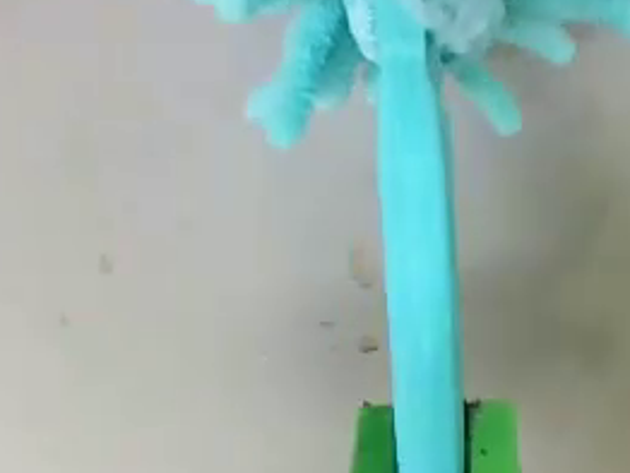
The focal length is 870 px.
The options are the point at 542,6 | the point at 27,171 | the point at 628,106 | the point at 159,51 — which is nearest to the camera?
the point at 542,6

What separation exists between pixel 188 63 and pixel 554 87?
9.7cm

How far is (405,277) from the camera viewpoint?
0.383 feet

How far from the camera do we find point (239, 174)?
23.6 cm

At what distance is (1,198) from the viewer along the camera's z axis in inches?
10.16

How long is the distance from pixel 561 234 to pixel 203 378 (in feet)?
0.370

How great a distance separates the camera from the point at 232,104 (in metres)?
0.231

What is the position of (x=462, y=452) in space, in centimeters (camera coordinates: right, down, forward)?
(2.1, 3.1, 11.9)

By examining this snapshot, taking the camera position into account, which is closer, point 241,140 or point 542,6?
point 542,6

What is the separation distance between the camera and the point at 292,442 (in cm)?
25.4

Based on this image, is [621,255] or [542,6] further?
[621,255]

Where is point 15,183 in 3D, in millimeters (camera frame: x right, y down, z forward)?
(-92, -16, 255)

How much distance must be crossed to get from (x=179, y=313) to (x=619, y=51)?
0.468ft

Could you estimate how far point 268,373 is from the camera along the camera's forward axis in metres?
0.250

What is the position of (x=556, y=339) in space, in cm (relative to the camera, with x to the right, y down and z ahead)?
(6.5, 2.8, 22.5)

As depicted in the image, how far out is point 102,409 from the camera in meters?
0.268

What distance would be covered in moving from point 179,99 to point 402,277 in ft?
0.443

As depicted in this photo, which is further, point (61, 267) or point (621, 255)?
point (61, 267)

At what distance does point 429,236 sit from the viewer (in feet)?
0.381

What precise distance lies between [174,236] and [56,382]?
6.9 centimetres

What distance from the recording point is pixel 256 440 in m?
0.257

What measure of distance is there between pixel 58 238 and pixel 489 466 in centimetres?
17.4

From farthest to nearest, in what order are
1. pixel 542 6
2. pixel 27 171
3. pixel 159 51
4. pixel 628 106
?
pixel 27 171 > pixel 159 51 > pixel 628 106 > pixel 542 6
